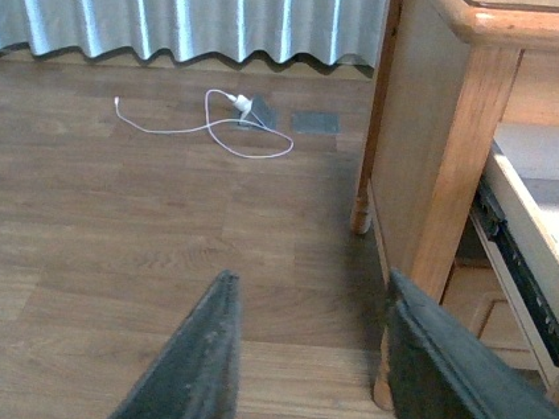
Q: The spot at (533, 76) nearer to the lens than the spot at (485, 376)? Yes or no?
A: No.
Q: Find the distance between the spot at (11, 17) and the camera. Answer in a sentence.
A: The spot at (11, 17) has a depth from the camera of 1.52 metres.
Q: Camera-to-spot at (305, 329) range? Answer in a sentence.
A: The z-distance from the camera to the spot at (305, 329) is 0.80 metres.
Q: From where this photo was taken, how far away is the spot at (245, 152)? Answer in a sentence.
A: The estimated depth of the spot at (245, 152) from the camera is 1.21 metres.
